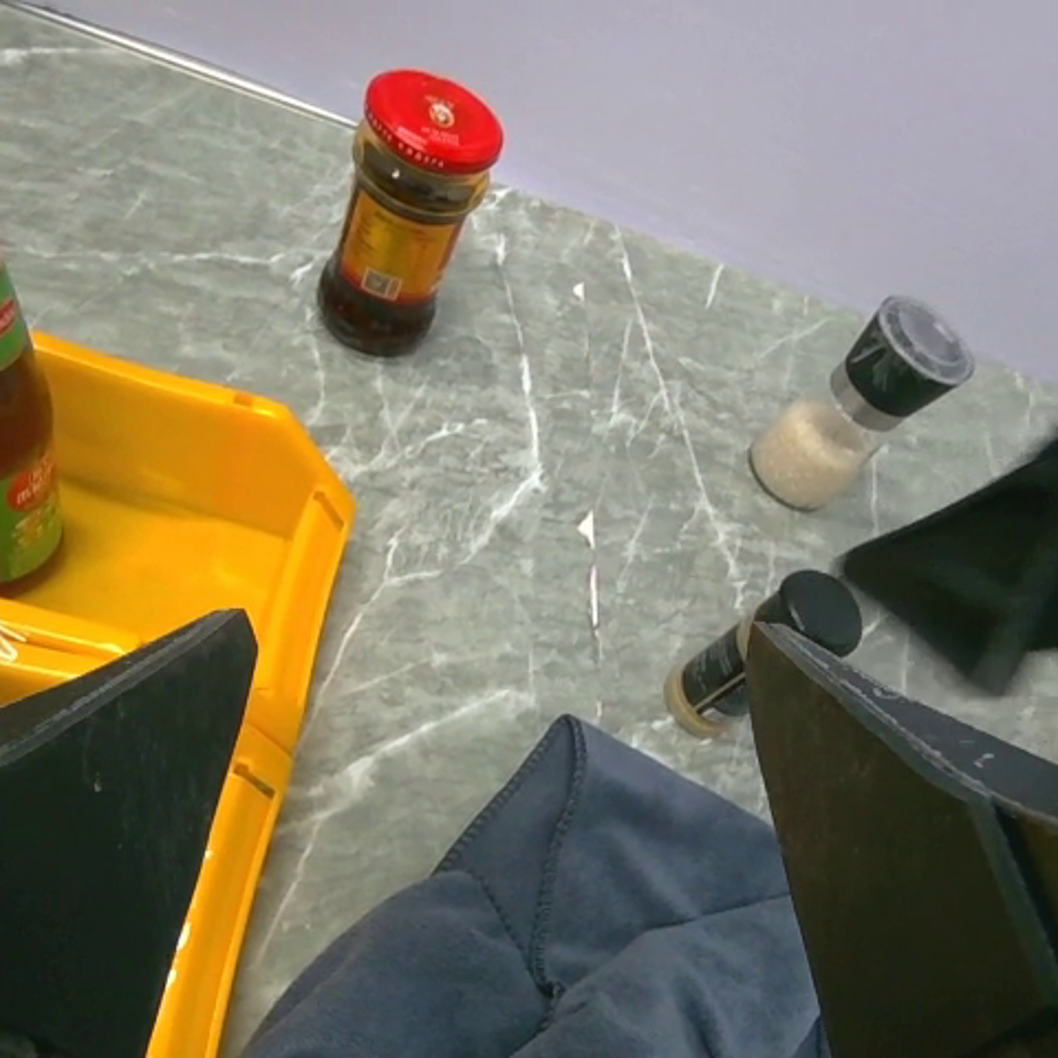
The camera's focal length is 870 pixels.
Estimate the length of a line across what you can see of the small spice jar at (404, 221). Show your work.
Real size ~ 14.4 cm
Edges: (367, 354), (445, 81)
Size in pixels = sqrt((445 - 367)**2 + (354 - 81)**2) = 284 px
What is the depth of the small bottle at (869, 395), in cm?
49.3
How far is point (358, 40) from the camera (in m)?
0.555
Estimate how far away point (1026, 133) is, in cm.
59.0
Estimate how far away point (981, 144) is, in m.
0.597
